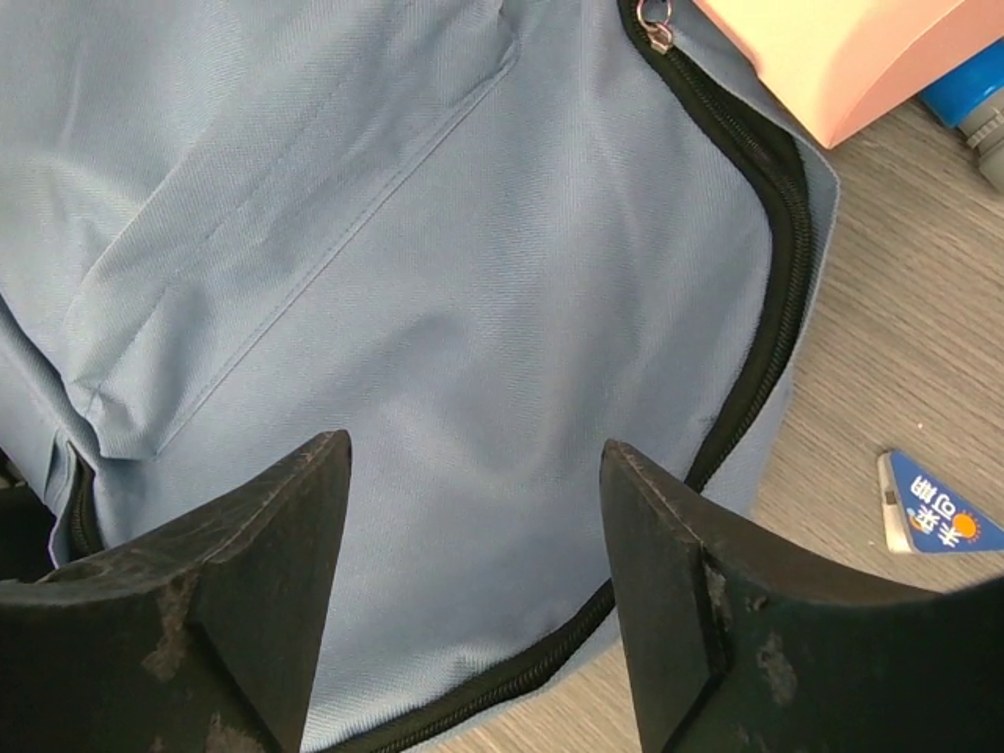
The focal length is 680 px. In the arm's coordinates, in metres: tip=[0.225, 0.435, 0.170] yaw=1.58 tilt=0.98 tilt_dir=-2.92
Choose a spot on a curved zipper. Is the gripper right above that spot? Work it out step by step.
Curved zipper: at (772, 283)
Spot straight below the gripper: (540, 445)
Offset right in the image ≈ 0.071 m
Offset up in the image ≈ 0.049 m
Image right, in the arm's axes = (cos(yaw), sin(yaw)) = (cos(1.58), sin(1.58)) = (-0.009, 1.000)
Image up, in the arm's axes = (-sin(yaw), cos(yaw)) = (-1.000, -0.009)
Move = offset right · image right + offset up · image up = 0.071 · (-0.009, 1.000) + 0.049 · (-1.000, -0.009) = (-0.050, 0.071) m
Target = tip + move = (0.225, 0.435) + (-0.050, 0.071) = (0.175, 0.506) m
Distance to move = √((-0.050)² + 0.071²) = 0.087 m
Lined up (within 0.02 m)? 0.087 ≥ 0.02, so no
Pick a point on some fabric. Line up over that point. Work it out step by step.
Fabric: at (366, 267)
Spot straight below the gripper: (540, 445)
Offset right in the image ≈ -0.069 m
Offset up in the image ≈ 0.065 m
Image right, in the arm's axes = (cos(yaw), sin(yaw)) = (cos(1.58), sin(1.58)) = (-0.009, 1.000)
Image up, in the arm's axes = (-sin(yaw), cos(yaw)) = (-1.000, -0.009)
Move = offset right · image right + offset up · image up = -0.069 · (-0.009, 1.000) + 0.065 · (-1.000, -0.009) = (-0.064, -0.070) m
Target = tip + move = (0.225, 0.435) + (-0.064, -0.070) = (0.161, 0.365) m
Distance to move = √((-0.064)² + (-0.070)²) = 0.095 m
Already lined up (within 0.02 m)? 0.095 ≥ 0.02, so no
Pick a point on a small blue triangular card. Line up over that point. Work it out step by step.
Small blue triangular card: at (942, 512)
Spot straight below the gripper: (540, 445)
Offset right in the image ≈ 0.136 m
Offset up in the image ≈ -0.024 m
Image right, in the arm's axes = (cos(yaw), sin(yaw)) = (cos(1.58), sin(1.58)) = (-0.009, 1.000)
Image up, in the arm's axes = (-sin(yaw), cos(yaw)) = (-1.000, -0.009)
Move = offset right · image right + offset up · image up = 0.136 · (-0.009, 1.000) + (-0.024) · (-1.000, -0.009) = (0.023, 0.136) m
Target = tip + move = (0.225, 0.435) + (0.023, 0.136) = (0.248, 0.571) m
Distance to move = √(0.023² + 0.136²) = 0.138 m
Already lined up (within 0.02 m)? 0.138 ≥ 0.02, so no
